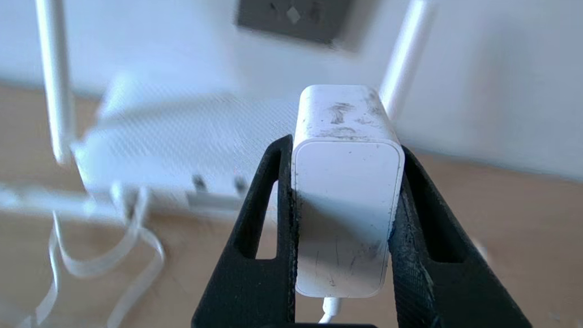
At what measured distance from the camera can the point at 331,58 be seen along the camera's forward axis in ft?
1.094

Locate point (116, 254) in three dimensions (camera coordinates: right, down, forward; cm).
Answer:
(-13.1, 6.7, 28.1)

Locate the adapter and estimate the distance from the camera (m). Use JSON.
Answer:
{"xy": [347, 184], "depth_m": 0.097}

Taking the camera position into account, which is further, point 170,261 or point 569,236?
point 569,236

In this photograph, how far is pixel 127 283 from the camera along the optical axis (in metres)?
0.267

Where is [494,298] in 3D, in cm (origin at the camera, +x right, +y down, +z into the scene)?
(3.8, 2.5, 6.8)

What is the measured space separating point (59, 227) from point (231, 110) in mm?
171

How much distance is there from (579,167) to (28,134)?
61.0 cm

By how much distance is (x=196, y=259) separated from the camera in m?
0.286

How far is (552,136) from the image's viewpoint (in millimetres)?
409

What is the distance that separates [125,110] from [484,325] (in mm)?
335

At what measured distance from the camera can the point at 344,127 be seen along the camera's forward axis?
0.098 meters

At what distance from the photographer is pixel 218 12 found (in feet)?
0.986

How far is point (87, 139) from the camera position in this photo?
313mm

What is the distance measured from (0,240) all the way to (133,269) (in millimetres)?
99

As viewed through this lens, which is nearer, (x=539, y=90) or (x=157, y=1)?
(x=157, y=1)

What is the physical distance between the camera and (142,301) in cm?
26.0
